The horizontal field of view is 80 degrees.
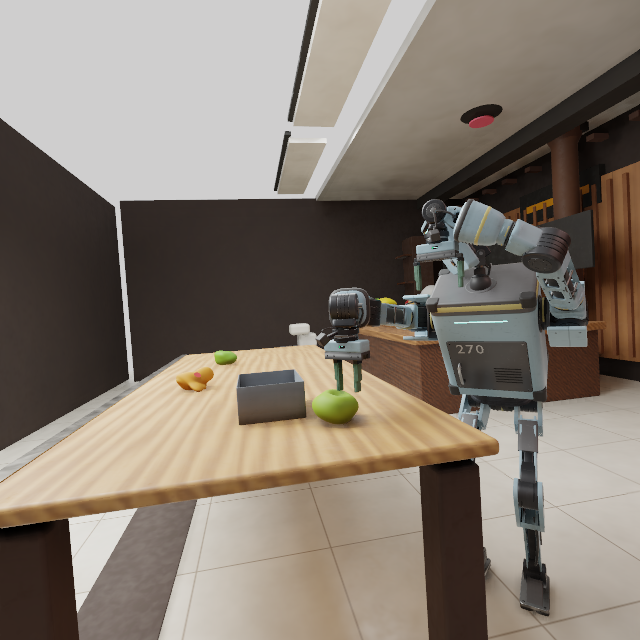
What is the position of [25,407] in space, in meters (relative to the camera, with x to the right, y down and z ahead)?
(-2.994, 0.890, 3.851)

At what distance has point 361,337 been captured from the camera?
543.1cm

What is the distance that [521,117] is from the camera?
4.374 metres

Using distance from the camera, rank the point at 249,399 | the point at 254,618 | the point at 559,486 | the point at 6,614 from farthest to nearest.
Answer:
the point at 559,486
the point at 254,618
the point at 249,399
the point at 6,614

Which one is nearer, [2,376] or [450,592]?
[450,592]

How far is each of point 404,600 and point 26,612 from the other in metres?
1.248

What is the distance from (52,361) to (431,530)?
16.172 ft

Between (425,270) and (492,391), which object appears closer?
(492,391)

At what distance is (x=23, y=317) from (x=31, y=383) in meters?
0.697

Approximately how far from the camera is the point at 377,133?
4547 mm

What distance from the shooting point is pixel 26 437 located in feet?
12.471

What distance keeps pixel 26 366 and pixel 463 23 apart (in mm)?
5025

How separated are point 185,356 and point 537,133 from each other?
460.1 cm

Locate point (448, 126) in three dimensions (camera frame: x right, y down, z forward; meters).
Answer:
(1.521, -2.290, 4.483)

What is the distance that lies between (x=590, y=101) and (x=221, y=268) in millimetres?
5651

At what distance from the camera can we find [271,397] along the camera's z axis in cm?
100.2

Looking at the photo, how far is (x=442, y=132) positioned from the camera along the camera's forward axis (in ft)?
15.204

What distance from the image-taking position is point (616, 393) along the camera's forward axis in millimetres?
4016

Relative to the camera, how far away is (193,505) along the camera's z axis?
2206 millimetres

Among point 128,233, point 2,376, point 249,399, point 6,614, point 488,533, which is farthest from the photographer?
point 128,233

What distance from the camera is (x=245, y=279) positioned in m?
7.045

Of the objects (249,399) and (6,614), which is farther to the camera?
(249,399)

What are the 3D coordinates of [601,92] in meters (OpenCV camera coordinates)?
(2.690, -2.174, 3.620)
